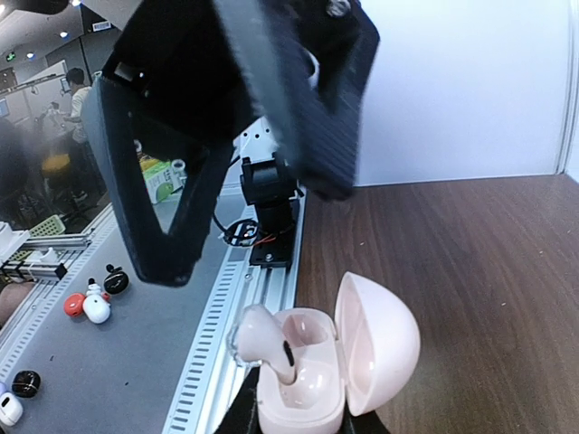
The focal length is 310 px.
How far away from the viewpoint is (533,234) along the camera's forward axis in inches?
17.03

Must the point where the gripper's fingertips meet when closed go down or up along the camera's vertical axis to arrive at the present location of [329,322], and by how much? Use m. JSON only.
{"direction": "up", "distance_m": 0.022}

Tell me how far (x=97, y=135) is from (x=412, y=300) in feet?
1.30

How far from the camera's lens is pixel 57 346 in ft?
1.18

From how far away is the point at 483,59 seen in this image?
532 millimetres

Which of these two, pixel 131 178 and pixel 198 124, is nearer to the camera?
pixel 131 178

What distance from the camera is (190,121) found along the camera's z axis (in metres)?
0.12

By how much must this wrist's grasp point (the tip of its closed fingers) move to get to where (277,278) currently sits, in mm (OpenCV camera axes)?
(-27, 41, 366)

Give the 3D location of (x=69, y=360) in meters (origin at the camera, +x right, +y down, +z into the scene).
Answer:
(-0.338, 0.219, 0.339)

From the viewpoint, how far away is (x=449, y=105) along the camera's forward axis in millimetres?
602

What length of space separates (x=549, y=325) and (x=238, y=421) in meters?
0.42

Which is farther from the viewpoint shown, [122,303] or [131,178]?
[122,303]

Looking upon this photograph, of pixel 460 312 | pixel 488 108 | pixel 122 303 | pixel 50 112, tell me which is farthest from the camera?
pixel 50 112

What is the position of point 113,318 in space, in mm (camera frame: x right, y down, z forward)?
(-287, 165, 412)

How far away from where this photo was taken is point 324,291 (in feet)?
1.38

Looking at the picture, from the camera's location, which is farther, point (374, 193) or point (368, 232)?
point (374, 193)

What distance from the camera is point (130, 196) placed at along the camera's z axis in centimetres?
7.9

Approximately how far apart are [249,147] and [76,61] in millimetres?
3295

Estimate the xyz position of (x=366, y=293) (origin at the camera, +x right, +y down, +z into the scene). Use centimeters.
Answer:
(1.9, 2.1, 7.8)

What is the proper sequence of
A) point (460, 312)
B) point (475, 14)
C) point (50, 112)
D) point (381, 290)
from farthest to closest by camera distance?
point (50, 112)
point (475, 14)
point (460, 312)
point (381, 290)

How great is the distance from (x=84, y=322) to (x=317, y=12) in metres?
0.54

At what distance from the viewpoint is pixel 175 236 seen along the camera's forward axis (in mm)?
88

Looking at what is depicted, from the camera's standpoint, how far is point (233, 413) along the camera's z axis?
2.78 inches

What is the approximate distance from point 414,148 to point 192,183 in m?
0.66

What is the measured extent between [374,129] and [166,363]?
1.964 ft

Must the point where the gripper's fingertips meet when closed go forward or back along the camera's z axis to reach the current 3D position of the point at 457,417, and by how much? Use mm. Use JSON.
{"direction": "forward", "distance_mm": 141}

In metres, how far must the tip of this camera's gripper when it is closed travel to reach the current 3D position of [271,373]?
0.03
